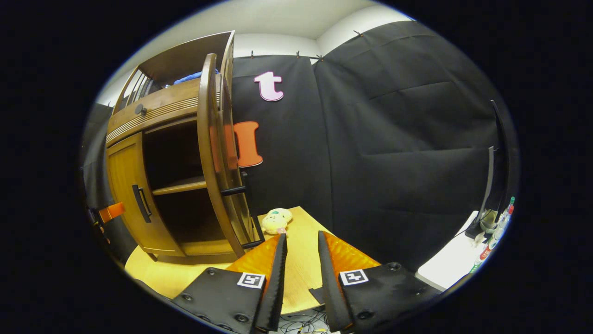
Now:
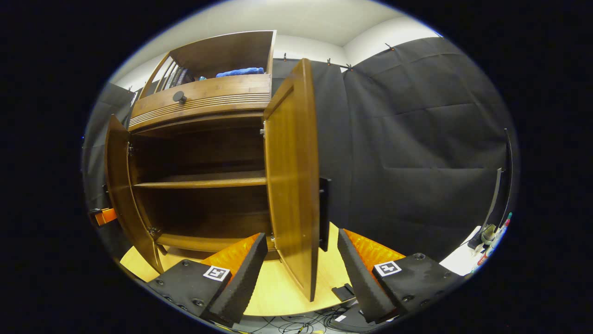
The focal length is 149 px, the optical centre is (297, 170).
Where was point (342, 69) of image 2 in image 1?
[312, 61]
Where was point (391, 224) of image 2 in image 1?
[377, 214]
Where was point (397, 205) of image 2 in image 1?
[380, 194]
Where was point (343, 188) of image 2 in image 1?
[324, 181]
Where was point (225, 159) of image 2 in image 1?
[197, 163]
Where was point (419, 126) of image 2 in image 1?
[395, 108]
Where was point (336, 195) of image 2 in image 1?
[316, 189]
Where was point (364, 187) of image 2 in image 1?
[345, 178]
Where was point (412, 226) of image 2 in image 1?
[399, 215]
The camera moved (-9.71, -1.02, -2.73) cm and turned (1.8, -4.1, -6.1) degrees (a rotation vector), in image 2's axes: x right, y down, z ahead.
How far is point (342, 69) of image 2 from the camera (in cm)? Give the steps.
Match in image 1: (312, 61)
Lens distortion: too large to triangulate
Depth by eye ≈ 114.7 cm
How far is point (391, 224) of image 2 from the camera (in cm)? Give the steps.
Match in image 1: (377, 214)
Lens distortion: too large to triangulate
Depth by eye ≈ 77.7 cm
